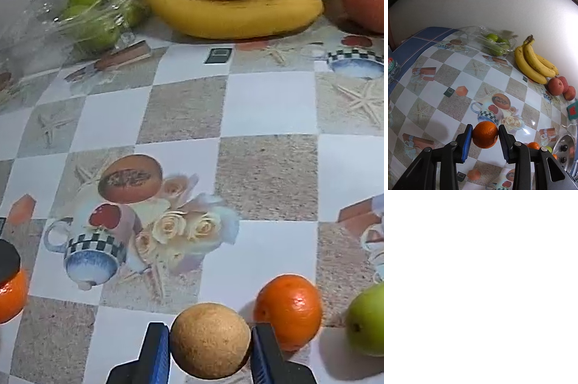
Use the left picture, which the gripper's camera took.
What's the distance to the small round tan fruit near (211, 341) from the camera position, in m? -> 0.110 m
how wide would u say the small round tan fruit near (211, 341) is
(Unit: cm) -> 2.5 cm
